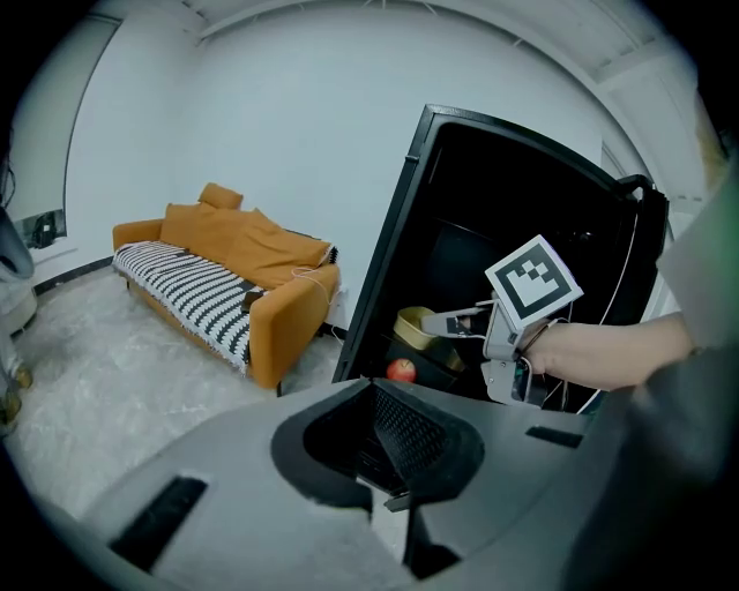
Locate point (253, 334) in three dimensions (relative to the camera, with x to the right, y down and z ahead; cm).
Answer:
(-35.5, 12.0, 47.1)

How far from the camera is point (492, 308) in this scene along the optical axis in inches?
5.98

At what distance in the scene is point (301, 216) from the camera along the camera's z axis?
0.94 metres

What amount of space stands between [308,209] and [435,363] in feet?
3.24

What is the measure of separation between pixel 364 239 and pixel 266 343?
2.277ft

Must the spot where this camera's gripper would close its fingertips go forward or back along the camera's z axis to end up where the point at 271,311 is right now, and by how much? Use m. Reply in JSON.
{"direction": "forward", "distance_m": 0.357}

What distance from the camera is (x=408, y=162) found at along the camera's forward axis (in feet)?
0.74

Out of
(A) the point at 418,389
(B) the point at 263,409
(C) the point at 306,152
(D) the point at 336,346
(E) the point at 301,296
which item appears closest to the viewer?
(B) the point at 263,409

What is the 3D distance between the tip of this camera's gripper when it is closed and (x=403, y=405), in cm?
3.6

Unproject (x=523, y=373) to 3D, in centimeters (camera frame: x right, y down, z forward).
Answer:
(15.0, 7.7, 12.9)

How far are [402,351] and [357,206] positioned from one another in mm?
759

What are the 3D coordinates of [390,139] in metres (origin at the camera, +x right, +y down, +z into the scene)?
(0.105, -0.777, 0.693)

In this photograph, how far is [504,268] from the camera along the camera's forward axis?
0.13m

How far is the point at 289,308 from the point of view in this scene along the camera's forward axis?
539 mm

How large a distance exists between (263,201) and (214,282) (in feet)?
1.98

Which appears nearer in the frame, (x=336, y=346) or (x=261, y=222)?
(x=261, y=222)

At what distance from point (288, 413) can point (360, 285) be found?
987 mm

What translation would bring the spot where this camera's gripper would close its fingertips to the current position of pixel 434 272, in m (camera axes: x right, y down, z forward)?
(0.191, -0.121, 0.402)

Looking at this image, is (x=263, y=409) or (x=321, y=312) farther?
(x=321, y=312)

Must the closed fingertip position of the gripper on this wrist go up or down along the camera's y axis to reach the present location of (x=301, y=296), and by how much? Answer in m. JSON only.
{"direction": "up", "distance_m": 0.050}

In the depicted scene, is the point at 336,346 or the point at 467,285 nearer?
the point at 467,285

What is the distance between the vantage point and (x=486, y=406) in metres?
0.06

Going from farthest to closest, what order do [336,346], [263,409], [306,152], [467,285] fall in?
[336,346]
[306,152]
[467,285]
[263,409]

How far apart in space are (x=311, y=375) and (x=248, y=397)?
34.2cm

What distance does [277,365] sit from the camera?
0.57 meters

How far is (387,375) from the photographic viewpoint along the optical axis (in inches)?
16.91

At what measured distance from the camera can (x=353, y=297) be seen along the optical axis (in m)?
1.08
